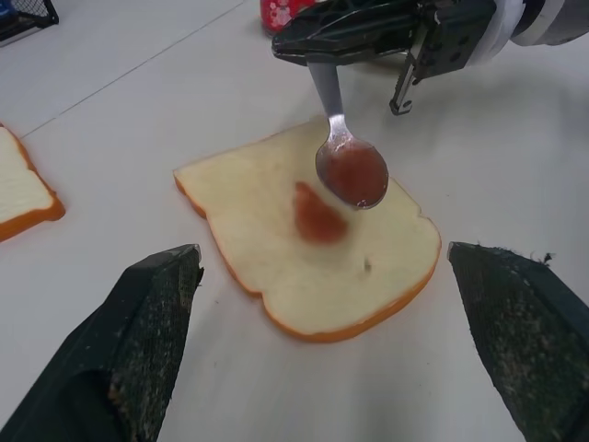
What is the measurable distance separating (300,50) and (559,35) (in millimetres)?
159

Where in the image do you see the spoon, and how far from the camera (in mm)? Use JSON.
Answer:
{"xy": [349, 166], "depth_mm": 163}

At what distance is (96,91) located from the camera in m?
0.312

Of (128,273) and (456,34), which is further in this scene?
(456,34)

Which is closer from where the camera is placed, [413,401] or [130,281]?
[130,281]

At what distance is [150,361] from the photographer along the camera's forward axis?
2.69 inches

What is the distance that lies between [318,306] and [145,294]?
0.369 ft

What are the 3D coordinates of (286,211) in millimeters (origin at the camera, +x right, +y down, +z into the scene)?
(-4, -7, 208)

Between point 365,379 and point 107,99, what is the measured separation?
0.295m

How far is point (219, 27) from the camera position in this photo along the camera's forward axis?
0.393 metres

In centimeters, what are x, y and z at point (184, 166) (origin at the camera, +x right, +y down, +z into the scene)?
(-7.5, -4.0, 24.7)

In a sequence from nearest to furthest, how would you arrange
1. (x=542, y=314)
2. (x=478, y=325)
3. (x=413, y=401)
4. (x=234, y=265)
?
(x=542, y=314)
(x=478, y=325)
(x=413, y=401)
(x=234, y=265)

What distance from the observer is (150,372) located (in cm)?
6.8

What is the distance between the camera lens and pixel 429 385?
0.508 ft

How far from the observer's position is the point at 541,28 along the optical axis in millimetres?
199

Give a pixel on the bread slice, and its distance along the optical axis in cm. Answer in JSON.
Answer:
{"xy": [313, 250], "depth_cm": 19.0}

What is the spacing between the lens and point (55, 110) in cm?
29.4

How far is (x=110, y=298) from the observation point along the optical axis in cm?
6.8

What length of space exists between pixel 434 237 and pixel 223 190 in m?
0.124
